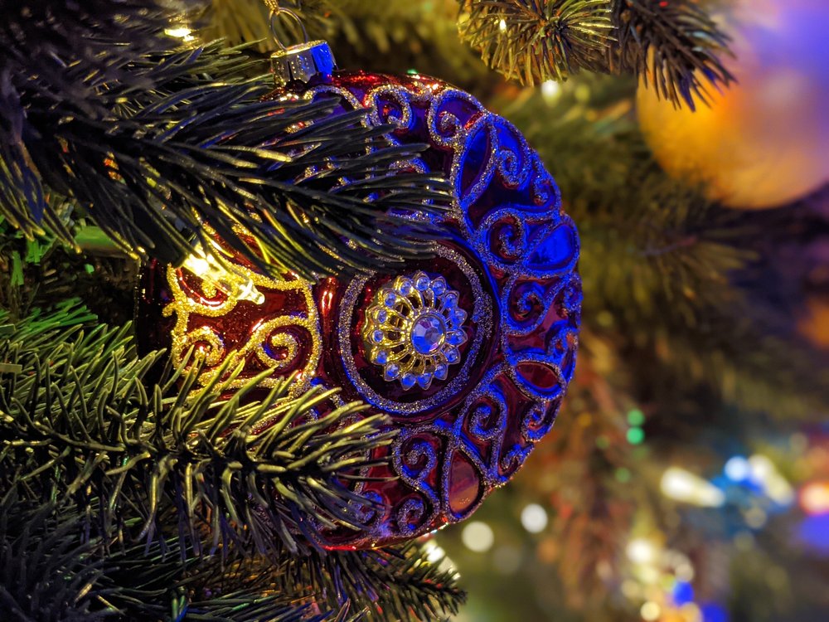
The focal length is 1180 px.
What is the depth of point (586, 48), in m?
0.26
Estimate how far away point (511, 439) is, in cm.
25.8
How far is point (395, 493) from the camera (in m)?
0.24
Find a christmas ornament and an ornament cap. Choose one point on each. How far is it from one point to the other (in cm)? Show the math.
Christmas ornament: at (412, 316), depth ≈ 23.6 cm
Ornament cap: at (302, 62), depth ≈ 23.9 cm
Difference across the image ≈ 5.6 cm
Depth difference = 23.9 − 23.6 = 0.3 cm
Distance = √(difference across the image² + depth difference²) = √(5.6² + 0.3²) = 5.6 cm
